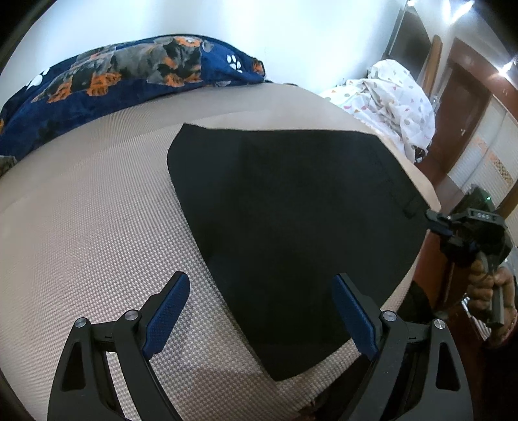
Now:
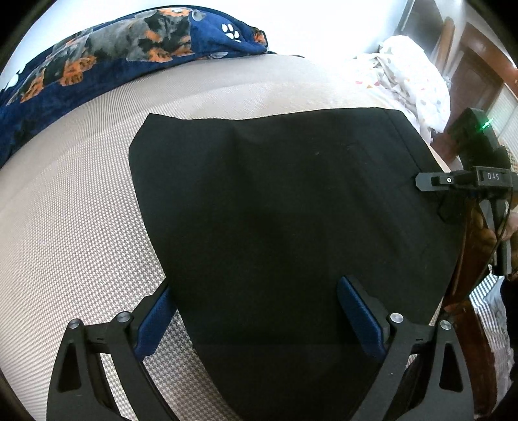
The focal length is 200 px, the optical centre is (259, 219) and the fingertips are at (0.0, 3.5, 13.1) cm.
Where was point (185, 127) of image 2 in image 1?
[211, 135]
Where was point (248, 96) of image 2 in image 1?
[255, 119]
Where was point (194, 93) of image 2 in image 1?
[207, 116]
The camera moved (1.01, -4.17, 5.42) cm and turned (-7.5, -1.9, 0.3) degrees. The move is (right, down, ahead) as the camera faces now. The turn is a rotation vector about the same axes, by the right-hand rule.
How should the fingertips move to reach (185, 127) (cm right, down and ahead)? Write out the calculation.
Same point in image 1: (211, 135)
Lens distortion: too large to triangulate
Depth by eye ~ 15.9 cm
Right of the camera ~ -6.8 cm
Down from the camera ~ -8.4 cm
Offset = (right, down, depth) - fingertips = (-6.8, -8.4, 15.9) - (0.0, 3.5, 13.1) = (-6.8, -11.9, 2.8) cm
Between the fingers? no
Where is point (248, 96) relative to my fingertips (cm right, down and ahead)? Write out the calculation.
Same point in image 1: (255, 119)
Lens distortion: too large to triangulate
Depth by eye ~ 24.3 cm
Right of the camera ~ -1.6 cm
Down from the camera ~ -17.3 cm
Offset = (right, down, depth) - fingertips = (-1.6, -17.3, 24.3) - (0.0, 3.5, 13.1) = (-1.6, -20.8, 11.2) cm
Between the fingers? no
